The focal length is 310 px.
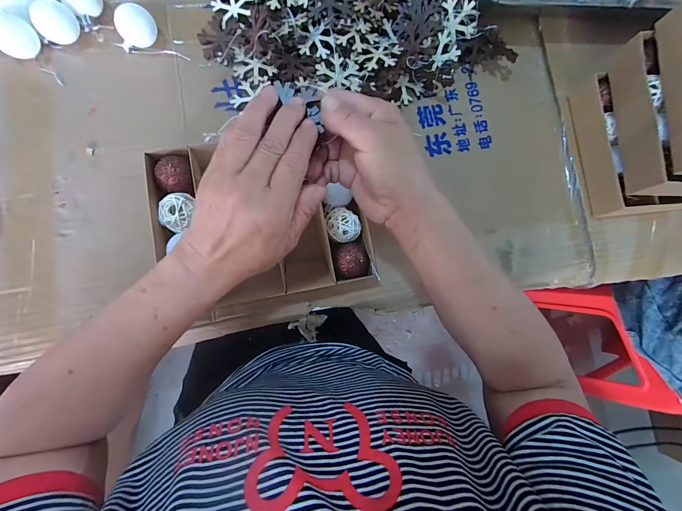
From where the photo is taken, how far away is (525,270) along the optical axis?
38.1cm

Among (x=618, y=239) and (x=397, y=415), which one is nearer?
(x=397, y=415)

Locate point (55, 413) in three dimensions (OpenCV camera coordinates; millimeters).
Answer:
(-207, 114, 226)

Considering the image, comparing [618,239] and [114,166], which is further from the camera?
[618,239]

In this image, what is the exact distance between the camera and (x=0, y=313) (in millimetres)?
307

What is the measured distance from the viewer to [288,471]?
20.7cm

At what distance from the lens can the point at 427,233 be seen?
0.240 m

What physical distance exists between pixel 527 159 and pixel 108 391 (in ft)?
1.631

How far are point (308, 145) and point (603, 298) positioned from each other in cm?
89.2

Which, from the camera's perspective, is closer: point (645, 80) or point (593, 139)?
point (645, 80)

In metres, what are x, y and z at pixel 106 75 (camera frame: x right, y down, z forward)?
(-0.260, -0.199, 0.345)

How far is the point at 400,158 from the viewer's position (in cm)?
22.3

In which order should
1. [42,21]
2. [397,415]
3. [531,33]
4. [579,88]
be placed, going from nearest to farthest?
[397,415] < [42,21] < [579,88] < [531,33]

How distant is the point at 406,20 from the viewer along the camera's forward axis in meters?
0.370

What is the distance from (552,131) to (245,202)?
15.90 inches

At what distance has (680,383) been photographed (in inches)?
23.87

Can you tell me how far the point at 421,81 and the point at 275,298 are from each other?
31.6 centimetres

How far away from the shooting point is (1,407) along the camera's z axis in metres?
0.221

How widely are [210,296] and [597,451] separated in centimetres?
29.5

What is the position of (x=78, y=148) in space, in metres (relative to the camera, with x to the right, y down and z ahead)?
(-0.281, -0.114, 0.334)

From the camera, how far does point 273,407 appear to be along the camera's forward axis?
0.256 m

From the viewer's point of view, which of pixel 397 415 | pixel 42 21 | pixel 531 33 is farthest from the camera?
pixel 531 33

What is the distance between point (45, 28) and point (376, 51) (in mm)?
352
